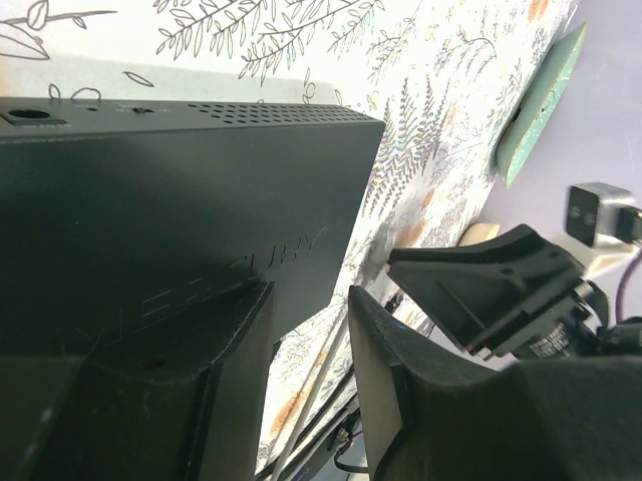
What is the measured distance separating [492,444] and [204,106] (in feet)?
0.359

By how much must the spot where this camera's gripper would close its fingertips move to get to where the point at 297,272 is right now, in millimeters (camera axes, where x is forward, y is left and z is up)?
(17, 5, 6)

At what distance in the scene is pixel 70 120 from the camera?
0.077 metres

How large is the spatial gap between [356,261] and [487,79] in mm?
209

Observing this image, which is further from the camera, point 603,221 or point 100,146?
point 603,221

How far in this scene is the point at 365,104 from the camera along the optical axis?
0.650 ft

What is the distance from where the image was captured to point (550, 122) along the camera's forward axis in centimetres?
61.9

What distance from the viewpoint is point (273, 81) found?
13.9 centimetres

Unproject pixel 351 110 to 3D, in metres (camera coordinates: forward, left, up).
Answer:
(0.172, -0.017, 0.058)

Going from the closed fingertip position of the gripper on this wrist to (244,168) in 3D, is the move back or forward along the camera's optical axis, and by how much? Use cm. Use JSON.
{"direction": "back", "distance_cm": 3.7}

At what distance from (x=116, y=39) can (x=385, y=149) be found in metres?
0.176

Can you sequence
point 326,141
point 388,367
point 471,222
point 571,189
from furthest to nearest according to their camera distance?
point 471,222 → point 571,189 → point 326,141 → point 388,367

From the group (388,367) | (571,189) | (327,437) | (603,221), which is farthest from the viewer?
(327,437)

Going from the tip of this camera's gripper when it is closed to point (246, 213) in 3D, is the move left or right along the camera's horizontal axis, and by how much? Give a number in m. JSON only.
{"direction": "left", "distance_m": 0.019}

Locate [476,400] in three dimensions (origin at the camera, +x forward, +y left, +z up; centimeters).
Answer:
(3.9, -1.6, -1.6)

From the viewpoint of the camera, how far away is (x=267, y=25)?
0.413 feet

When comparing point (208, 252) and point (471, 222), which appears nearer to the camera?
point (208, 252)

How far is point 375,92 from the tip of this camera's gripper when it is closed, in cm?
11.3

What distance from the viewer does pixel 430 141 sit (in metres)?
0.301

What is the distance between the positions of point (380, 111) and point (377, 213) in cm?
8.3

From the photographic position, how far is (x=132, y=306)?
0.333 ft

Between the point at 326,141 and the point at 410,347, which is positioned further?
the point at 326,141

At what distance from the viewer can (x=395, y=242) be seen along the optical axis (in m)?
0.347

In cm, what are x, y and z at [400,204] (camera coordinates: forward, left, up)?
(31.0, -6.9, 3.1)

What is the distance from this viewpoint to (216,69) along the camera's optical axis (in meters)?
0.118

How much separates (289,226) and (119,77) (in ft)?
0.235

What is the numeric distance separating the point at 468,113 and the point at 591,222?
5.49 inches
